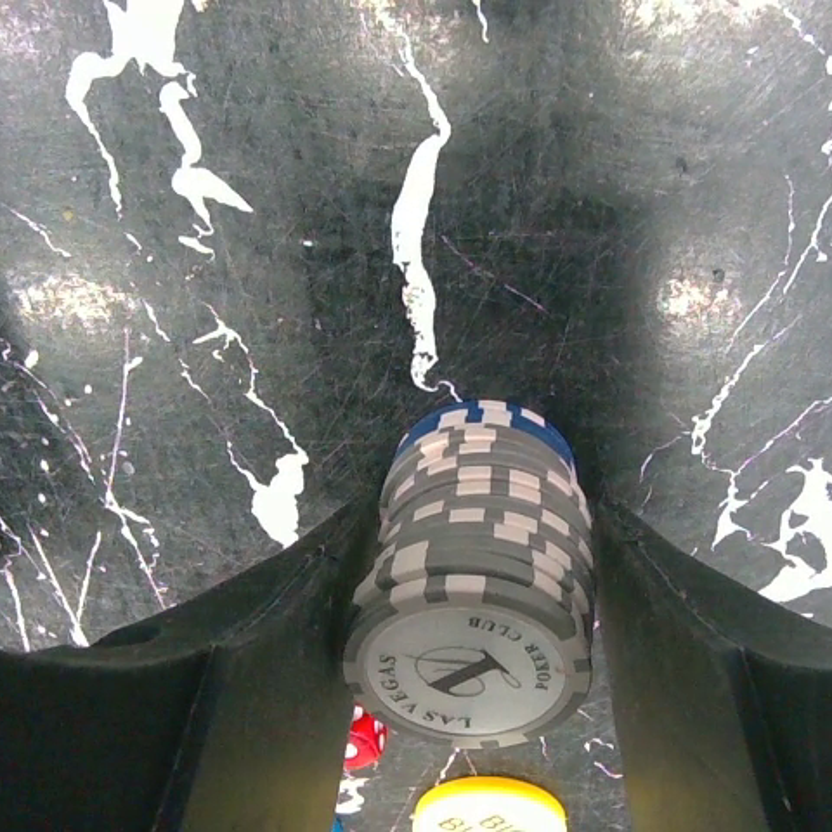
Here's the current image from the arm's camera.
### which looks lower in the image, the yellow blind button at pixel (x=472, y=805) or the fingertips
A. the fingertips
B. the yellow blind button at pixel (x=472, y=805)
B

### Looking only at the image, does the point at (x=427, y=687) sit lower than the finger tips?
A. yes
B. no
A

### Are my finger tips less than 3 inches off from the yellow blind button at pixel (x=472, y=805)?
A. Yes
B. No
B

